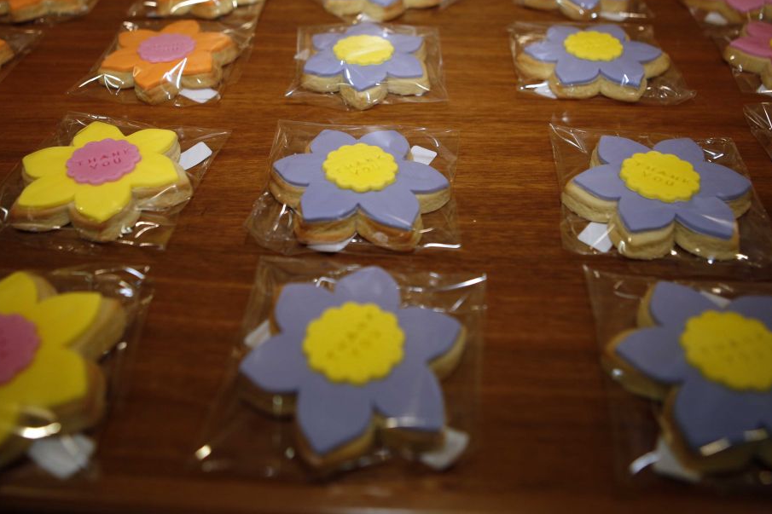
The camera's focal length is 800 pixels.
how wide would u say the cellophane bag at (291, 409) is
Report lengths in mm.
About 96 mm across.

what depth is the clear plastic wrapper at (2, 376) at
Report lengths in mm.
The camera is 263 mm from the clear plastic wrapper at (2, 376).

Along the viewing direction, how far away is the yellow icing center at (736, 351)? Report lengths in mm.
It's roughly 267 mm from the lens.

